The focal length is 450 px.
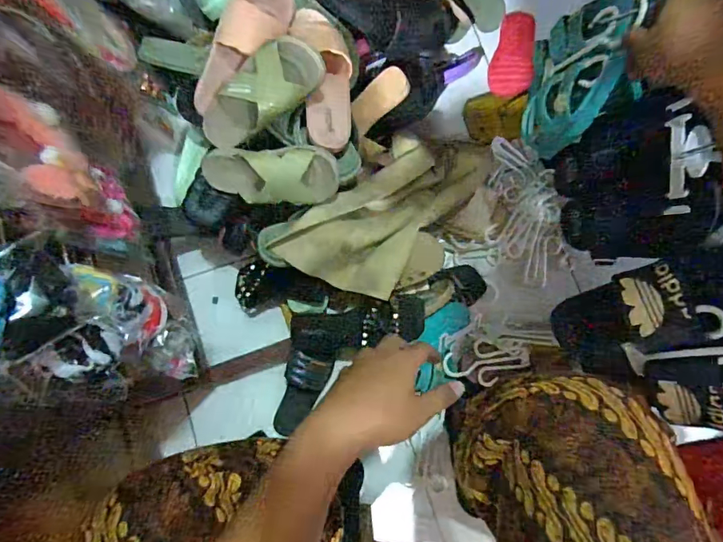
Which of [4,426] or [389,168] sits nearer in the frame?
[4,426]

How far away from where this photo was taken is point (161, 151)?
0.844 metres

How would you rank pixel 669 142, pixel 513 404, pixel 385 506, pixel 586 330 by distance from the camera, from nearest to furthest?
1. pixel 513 404
2. pixel 669 142
3. pixel 586 330
4. pixel 385 506

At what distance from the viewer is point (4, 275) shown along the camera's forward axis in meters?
0.372

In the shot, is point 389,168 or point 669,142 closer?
point 669,142

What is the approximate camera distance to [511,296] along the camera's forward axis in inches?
35.15

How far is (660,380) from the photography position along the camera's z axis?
0.497m

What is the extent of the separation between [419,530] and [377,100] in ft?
2.548

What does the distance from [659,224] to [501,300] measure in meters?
0.423

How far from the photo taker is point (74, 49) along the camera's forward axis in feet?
2.122

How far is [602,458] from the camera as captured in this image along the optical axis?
321 millimetres

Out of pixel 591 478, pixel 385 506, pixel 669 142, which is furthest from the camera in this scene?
pixel 385 506

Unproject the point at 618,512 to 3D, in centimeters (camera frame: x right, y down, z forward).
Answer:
(17.3, 16.3, 30.5)

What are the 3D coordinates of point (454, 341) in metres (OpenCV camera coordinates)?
(0.170, 0.129, 0.826)

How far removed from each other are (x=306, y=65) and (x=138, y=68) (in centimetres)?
32.6

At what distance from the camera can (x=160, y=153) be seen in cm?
84.5

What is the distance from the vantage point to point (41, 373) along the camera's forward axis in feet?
1.368

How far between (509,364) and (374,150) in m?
0.449

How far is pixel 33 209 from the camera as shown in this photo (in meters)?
0.497

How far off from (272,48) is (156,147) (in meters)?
0.356

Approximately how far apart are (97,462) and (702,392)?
65.2cm

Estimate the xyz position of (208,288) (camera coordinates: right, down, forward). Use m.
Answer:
(-0.312, 0.035, 0.923)

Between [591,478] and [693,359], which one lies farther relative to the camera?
[693,359]
